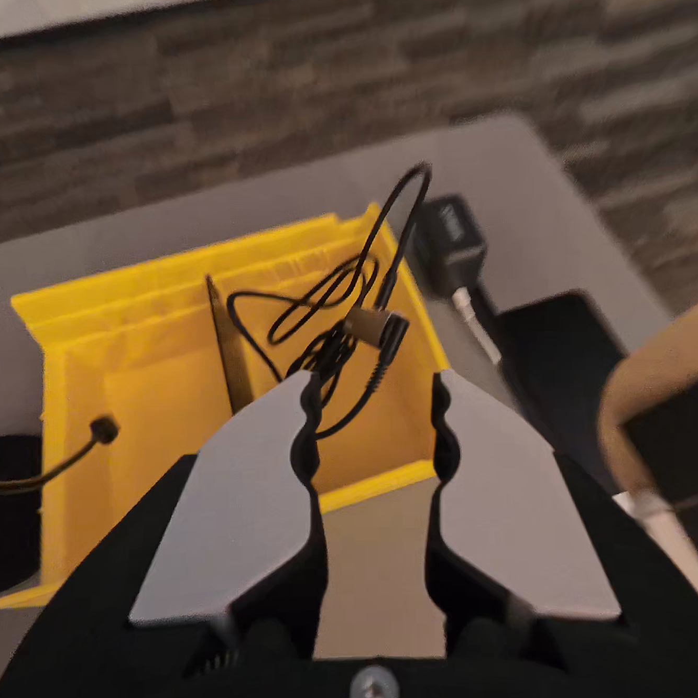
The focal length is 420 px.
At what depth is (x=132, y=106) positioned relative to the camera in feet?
6.407

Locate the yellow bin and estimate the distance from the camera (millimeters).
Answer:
(139,331), 381 millimeters

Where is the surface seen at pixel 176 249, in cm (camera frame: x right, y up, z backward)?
(-18.2, 10.2, -48.9)

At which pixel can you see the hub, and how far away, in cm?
(449,236), 38.4 cm

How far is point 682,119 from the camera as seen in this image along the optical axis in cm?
164.1

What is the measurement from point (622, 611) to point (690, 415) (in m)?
0.158

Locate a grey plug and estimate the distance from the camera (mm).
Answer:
(376, 326), 230 mm

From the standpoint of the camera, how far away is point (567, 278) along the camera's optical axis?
0.424 metres

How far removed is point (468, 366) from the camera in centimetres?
38.4

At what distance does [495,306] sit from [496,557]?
377mm

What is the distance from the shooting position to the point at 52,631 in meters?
0.059

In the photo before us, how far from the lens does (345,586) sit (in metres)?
0.299

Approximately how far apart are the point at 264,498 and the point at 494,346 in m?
0.349

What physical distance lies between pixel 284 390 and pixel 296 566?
0.186 ft

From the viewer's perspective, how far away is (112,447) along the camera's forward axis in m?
0.374

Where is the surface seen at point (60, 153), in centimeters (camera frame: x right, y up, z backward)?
(-109.8, 72.8, -183.0)

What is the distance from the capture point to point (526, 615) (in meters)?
0.057
